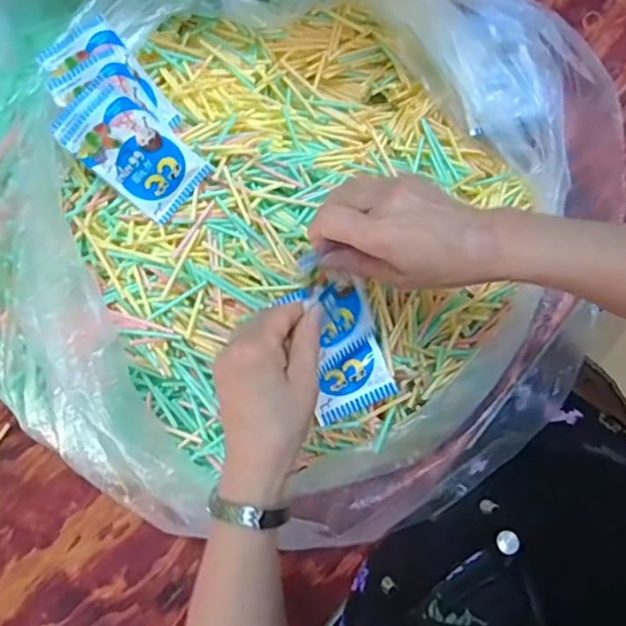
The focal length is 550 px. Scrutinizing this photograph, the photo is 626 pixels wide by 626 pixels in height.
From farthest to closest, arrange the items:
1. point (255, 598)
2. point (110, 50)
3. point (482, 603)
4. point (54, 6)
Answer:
1. point (54, 6)
2. point (110, 50)
3. point (255, 598)
4. point (482, 603)

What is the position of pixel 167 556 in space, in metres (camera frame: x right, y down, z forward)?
(-0.129, 0.211, 0.507)

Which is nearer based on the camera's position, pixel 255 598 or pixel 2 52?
pixel 255 598

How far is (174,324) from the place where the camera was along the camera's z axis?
0.452m

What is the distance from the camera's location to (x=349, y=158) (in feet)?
1.674

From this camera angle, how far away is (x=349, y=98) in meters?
0.528

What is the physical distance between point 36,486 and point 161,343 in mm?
187

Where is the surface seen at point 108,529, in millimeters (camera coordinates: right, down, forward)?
(-183, 189, 509)

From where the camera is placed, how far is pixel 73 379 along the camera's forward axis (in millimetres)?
419

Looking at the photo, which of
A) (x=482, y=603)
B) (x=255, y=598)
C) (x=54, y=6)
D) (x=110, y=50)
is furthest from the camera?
(x=54, y=6)

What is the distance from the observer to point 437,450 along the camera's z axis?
0.512 metres

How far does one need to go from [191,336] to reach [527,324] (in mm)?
289

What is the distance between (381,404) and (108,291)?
0.243m

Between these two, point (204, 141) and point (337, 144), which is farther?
point (337, 144)

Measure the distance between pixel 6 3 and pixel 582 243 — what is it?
1.683 ft

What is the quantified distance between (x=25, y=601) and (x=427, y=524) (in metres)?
0.352

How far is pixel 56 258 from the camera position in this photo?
399 mm

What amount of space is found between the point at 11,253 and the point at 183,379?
0.174 metres

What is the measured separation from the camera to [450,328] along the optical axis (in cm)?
47.0

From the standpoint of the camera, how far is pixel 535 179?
0.472 metres

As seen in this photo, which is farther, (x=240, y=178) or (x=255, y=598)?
(x=240, y=178)

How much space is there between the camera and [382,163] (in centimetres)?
50.8

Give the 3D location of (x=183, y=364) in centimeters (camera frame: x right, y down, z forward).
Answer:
(-10.8, 4.0, 46.2)
